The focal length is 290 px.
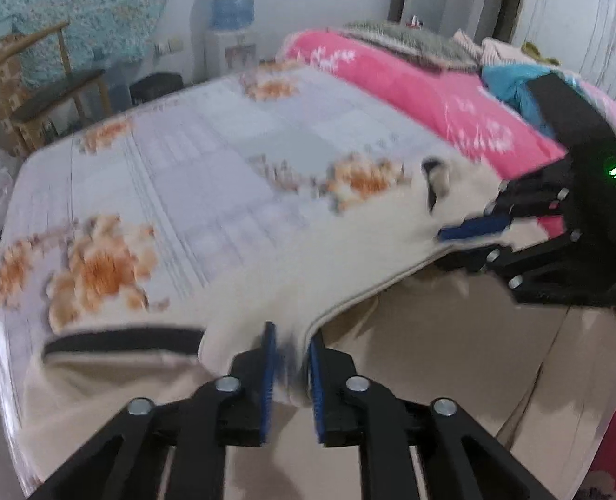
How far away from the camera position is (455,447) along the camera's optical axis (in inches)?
1.92

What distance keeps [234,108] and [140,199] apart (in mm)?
205

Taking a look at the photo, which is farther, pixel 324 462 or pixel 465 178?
pixel 465 178

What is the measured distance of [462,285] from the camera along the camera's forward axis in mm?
206

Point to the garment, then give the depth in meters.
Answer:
[429,356], 0.172 meters

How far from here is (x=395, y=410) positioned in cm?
6.5

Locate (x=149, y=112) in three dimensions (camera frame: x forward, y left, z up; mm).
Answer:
(363, 245, 221)

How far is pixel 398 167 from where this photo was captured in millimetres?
308

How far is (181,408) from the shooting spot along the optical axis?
0.207 feet

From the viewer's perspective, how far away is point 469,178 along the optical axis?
0.909ft

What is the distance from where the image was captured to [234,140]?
0.313 metres

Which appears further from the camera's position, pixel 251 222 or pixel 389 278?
pixel 251 222

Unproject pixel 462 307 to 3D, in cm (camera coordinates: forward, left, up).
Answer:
(19.6, -12.0, -4.3)

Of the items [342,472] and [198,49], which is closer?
[342,472]

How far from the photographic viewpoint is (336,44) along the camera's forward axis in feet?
1.697

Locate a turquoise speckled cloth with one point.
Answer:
(72, 6)

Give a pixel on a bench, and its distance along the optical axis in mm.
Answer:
[207,160], 286 mm

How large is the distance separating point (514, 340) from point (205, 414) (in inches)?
9.40

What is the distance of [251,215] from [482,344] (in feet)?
0.717

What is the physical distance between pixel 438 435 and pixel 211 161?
0.991 feet
